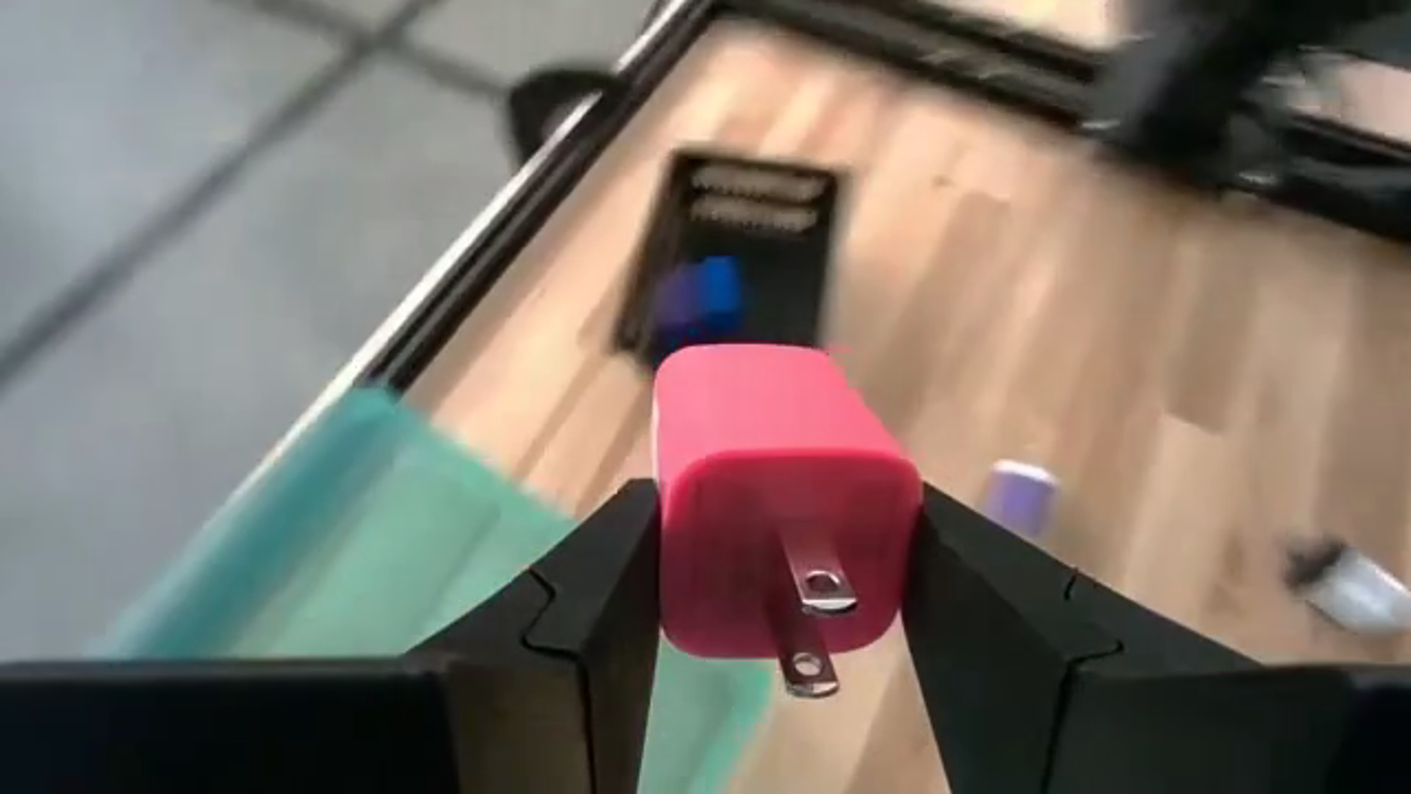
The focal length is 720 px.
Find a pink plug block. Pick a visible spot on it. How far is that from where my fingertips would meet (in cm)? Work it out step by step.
Where the fingertips would meet: at (776, 530), depth ≈ 11.0 cm
Pink plug block: at (785, 473), depth ≈ 8.6 cm
Forward = object depth - fingertip depth = 8.6 - 11.0 = -2.4 cm
Right of the fingertips ≈ -0.1 cm
Down from the fingertips ≈ -1.1 cm
Total distance = sqrt(forward^2 + right^2 + down^2) = sqrt((-2.4)^2 + (-0.1)^2 + (-1.1)^2) = 2.6 cm
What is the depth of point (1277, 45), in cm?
43.3
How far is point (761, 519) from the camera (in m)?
0.09
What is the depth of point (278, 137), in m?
1.66
